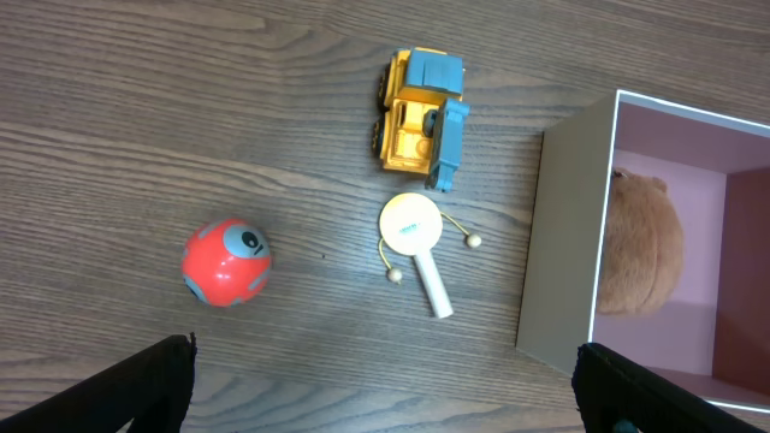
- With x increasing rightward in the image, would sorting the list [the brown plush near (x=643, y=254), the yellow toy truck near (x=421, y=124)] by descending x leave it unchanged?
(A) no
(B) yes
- B
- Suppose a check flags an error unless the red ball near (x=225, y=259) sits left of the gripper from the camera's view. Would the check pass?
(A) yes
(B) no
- A
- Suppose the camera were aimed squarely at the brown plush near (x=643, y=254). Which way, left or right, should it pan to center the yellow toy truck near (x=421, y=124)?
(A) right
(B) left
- B
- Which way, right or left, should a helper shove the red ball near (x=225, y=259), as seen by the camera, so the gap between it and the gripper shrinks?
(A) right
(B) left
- A
